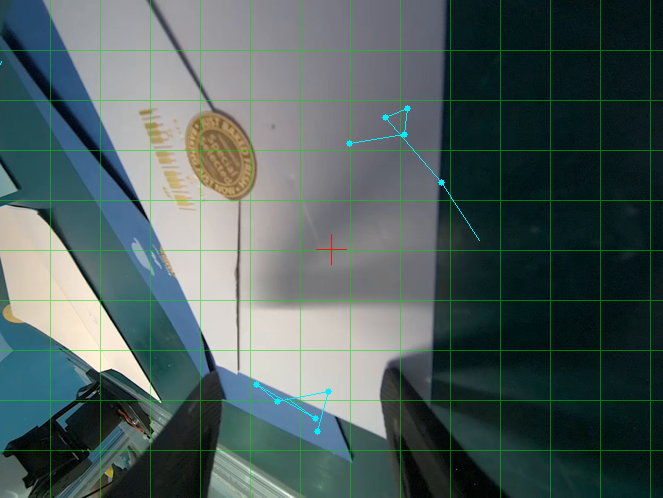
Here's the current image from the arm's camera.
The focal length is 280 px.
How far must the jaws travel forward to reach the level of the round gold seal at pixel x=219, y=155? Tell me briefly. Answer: About 2.6 cm along the axis.
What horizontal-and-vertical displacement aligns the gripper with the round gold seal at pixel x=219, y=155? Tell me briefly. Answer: 2.5 cm to the left and 6.9 cm up, roughly.
